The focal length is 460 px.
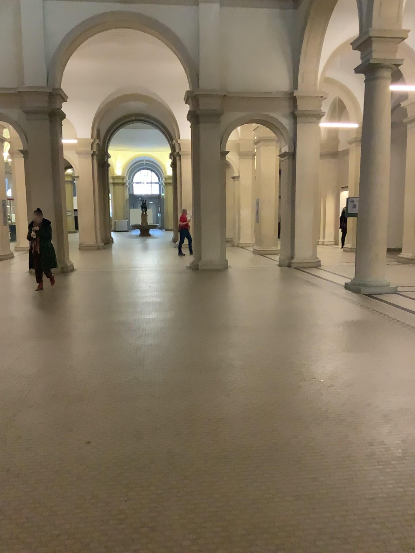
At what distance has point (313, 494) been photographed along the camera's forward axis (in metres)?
2.53

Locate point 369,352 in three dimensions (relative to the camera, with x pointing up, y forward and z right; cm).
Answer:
(-88, 493, 175)

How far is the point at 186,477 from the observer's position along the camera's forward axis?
8.86ft

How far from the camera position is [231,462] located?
2861mm

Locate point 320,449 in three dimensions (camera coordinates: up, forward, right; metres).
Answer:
(-1.17, 3.01, 0.74)

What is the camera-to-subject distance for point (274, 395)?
3887mm

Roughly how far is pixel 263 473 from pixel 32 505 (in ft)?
4.29

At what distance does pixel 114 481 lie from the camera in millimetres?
2662

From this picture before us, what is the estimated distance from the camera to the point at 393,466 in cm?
282

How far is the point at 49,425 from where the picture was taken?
336 cm

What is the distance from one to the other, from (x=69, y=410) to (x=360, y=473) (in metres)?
2.18

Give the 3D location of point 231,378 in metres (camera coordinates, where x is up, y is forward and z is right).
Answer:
(-1.01, 4.29, 0.23)

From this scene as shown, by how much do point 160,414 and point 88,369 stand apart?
1.28m

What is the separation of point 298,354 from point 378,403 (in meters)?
1.28

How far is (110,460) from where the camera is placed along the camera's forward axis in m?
2.89

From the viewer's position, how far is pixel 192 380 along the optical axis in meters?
4.24
